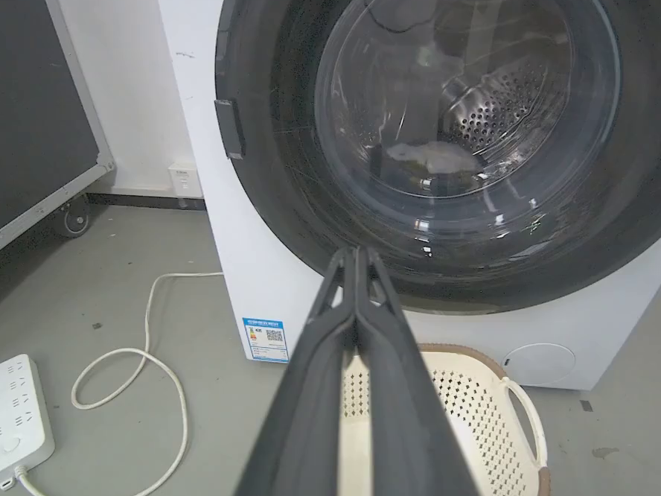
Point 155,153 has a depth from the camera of 113 centimeters.
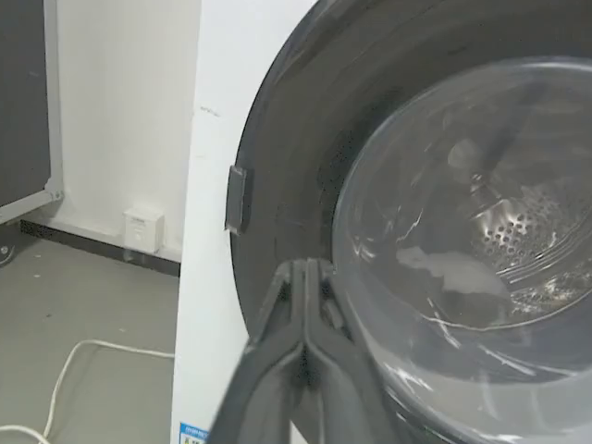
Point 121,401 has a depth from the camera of 78 centimeters.
